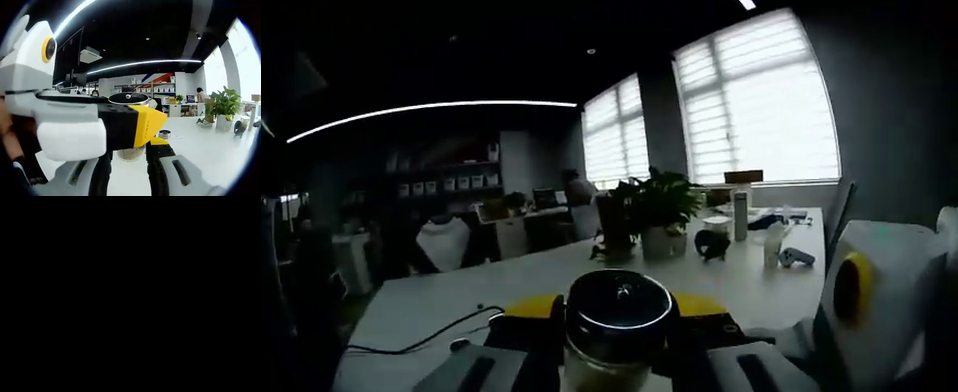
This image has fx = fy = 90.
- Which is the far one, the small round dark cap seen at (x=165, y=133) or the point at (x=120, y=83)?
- the point at (x=120, y=83)
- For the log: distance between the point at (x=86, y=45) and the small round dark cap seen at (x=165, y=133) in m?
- 3.32 metres
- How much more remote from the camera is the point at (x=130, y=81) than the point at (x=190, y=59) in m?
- 2.52 metres
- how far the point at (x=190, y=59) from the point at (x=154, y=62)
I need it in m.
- 1.75 metres
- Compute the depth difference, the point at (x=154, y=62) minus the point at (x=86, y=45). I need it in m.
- 1.16 metres
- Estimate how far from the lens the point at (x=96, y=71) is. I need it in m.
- 4.75 metres
